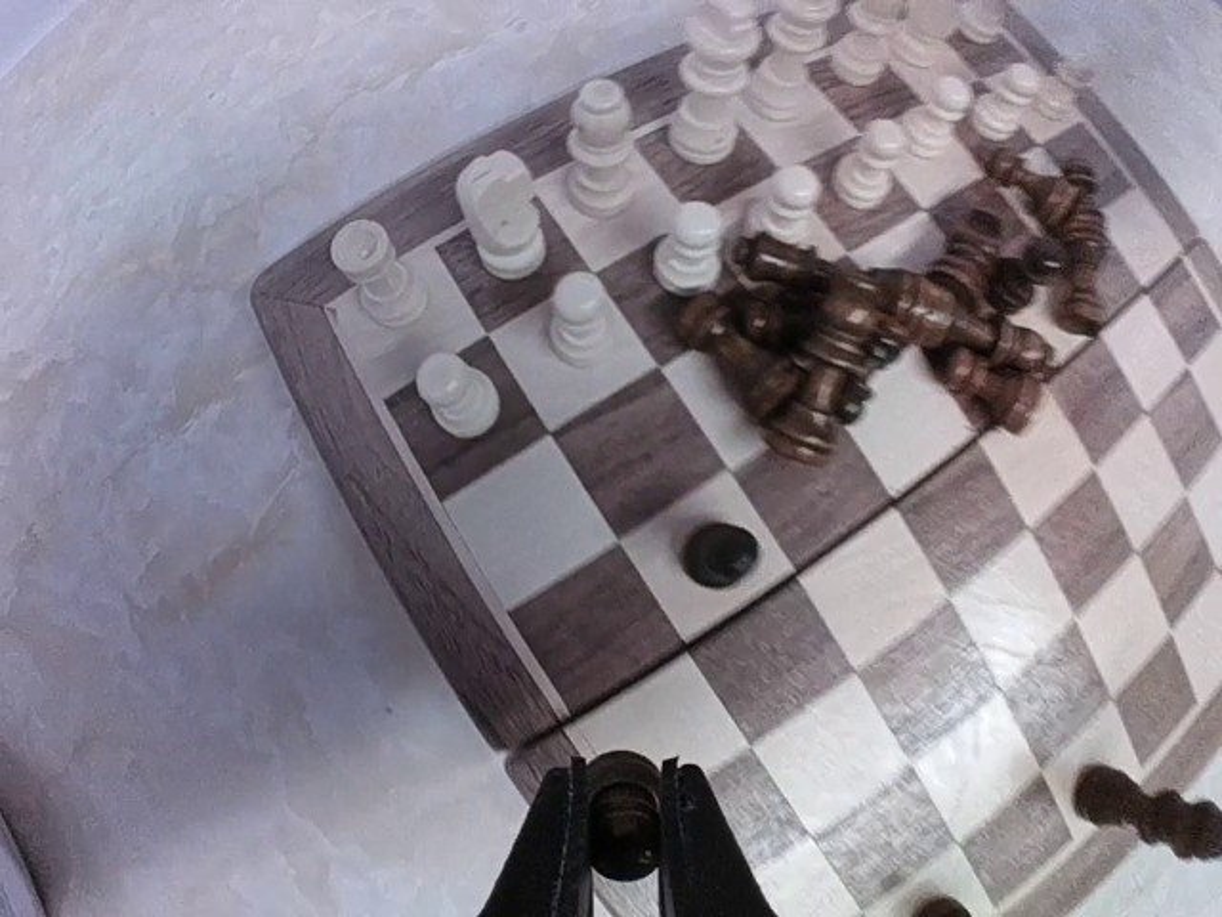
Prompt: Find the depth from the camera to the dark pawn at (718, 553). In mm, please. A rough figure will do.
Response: 148mm.

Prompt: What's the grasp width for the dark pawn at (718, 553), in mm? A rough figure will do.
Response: 17mm.

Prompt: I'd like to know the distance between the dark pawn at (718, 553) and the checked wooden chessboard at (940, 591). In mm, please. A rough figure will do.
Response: 59mm.

